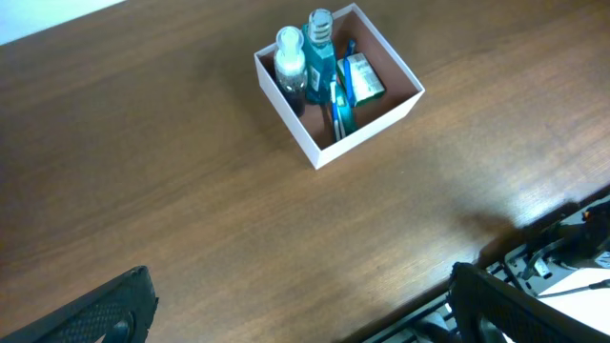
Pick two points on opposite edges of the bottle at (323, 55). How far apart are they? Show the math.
Actual size ≈ 4.3 cm
Opposite edges: (306, 57), (335, 55)
Size in pixels = √((335 − 306)² + (57 − 55)²) = 29 px
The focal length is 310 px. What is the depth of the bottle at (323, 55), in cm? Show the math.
Depth = focal length × actual size ÷ size in pixels = 310 × 4.3 ÷ 29 = 46.0 cm
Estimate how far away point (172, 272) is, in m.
0.474
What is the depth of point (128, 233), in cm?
48.7
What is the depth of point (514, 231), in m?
0.508
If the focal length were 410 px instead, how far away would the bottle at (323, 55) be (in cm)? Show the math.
Depth = focal length × actual size ÷ size in pixels = 410 × 4.3 ÷ 29 = 60.8 cm
